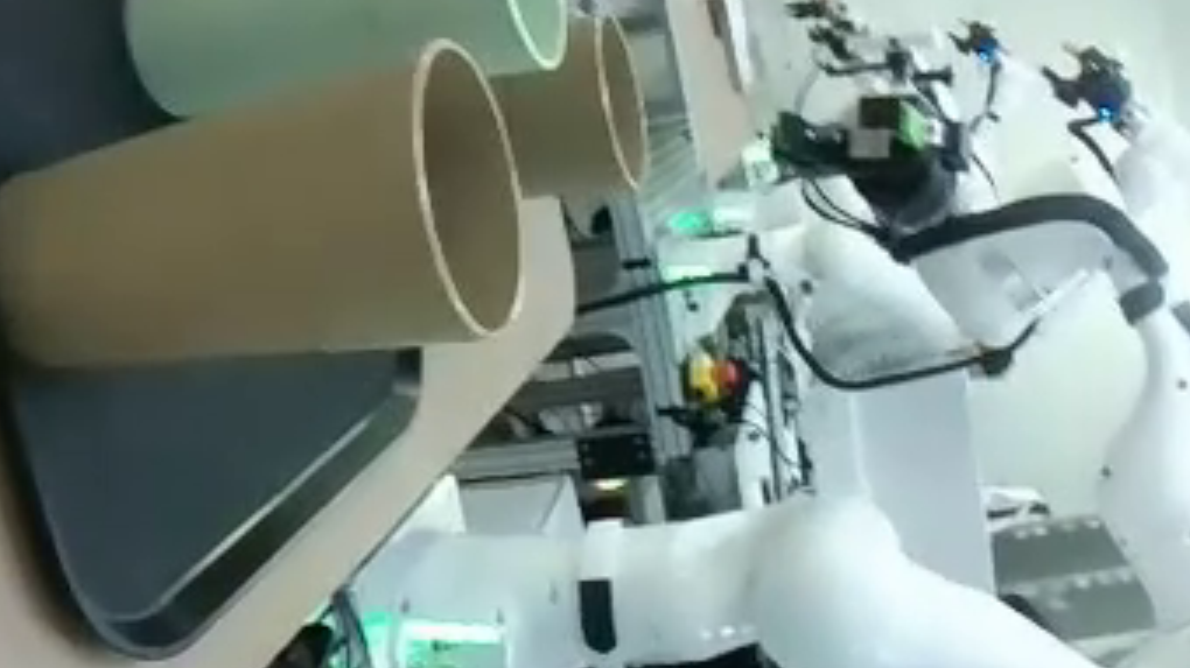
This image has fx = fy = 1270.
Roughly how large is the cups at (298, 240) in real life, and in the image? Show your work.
Real span ≈ 16.6 cm
Edge pixels: (8, 330), (517, 174)
Span in the image = √((517 - 8)² + (330 - 174)²) = 532 px
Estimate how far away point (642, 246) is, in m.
2.374
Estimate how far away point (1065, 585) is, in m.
4.851
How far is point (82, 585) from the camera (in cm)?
39.3
